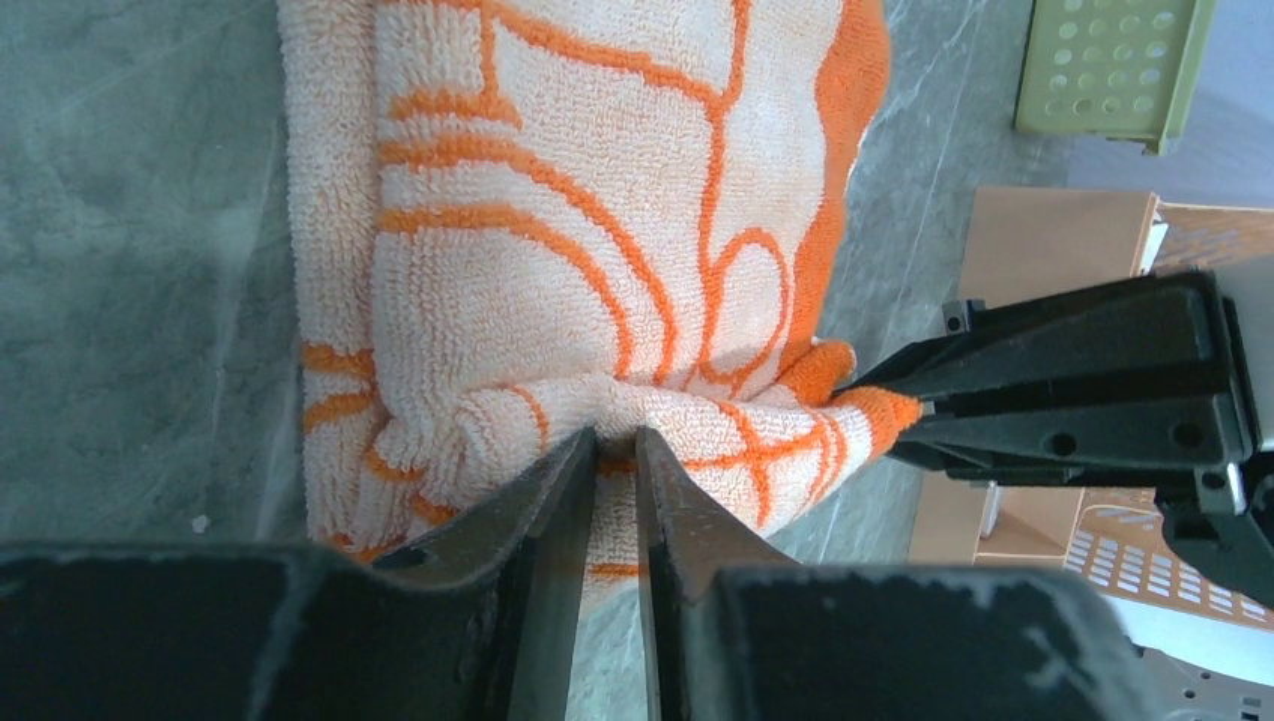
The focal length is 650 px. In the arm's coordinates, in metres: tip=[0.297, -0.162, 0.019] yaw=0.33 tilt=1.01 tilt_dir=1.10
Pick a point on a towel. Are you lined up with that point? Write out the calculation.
Towel: at (573, 158)
Going straight down, the gripper lands at: (608, 440)
Gap right in the picture ~ -0.013 m
Gap up in the picture ~ 0.061 m
Picture right, in the arm's axes = (cos(yaw), sin(yaw)) = (cos(0.33), sin(0.33)) = (0.946, 0.324)
Picture up, in the arm's axes = (-sin(yaw), cos(yaw)) = (-0.324, 0.946)
Move = gap right * picture right + gap up * picture up = -0.013 * (0.946, 0.324) + 0.061 * (-0.324, 0.946) = (-0.032, 0.053) m
New position = tip + move = (0.297, -0.162) + (-0.032, 0.053) = (0.265, -0.109) m
Length of the move = sqrt((-0.032)**2 + 0.053**2) = 0.062 m
Lined up (within 0.02 m)? 0.062 >= 0.02, so no
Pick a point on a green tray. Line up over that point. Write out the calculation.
Green tray: at (1112, 48)
Going straight down, the gripper lands at: (608, 440)
Gap right in the picture ~ 0.413 m
Gap up in the picture ~ 0.146 m
Picture right, in the arm's axes = (cos(yaw), sin(yaw)) = (cos(0.33), sin(0.33)) = (0.946, 0.324)
Picture up, in the arm's axes = (-sin(yaw), cos(yaw)) = (-0.324, 0.946)
Move = gap right * picture right + gap up * picture up = 0.413 * (0.946, 0.324) + 0.146 * (-0.324, 0.946) = (0.343, 0.272) m
New position = tip + move = (0.297, -0.162) + (0.343, 0.272) = (0.640, 0.110) m
Length of the move = sqrt(0.343**2 + 0.272**2) = 0.438 m
Already lined up (within 0.02 m)? 0.438 >= 0.02, so no
